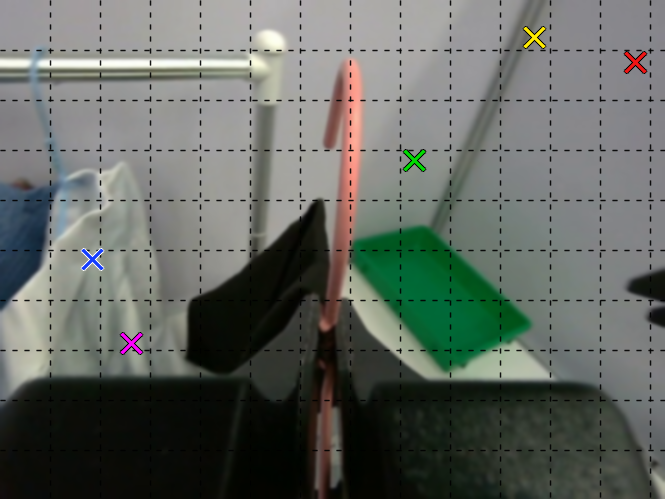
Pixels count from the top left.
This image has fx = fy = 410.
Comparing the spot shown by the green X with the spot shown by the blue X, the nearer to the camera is the spot shown by the blue X.
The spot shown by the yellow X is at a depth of 32.1 inches.
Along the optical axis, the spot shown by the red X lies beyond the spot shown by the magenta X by 10.7 inches.
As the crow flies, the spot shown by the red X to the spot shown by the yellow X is 7.9 inches.
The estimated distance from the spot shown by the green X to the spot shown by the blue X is 28.3 inches.
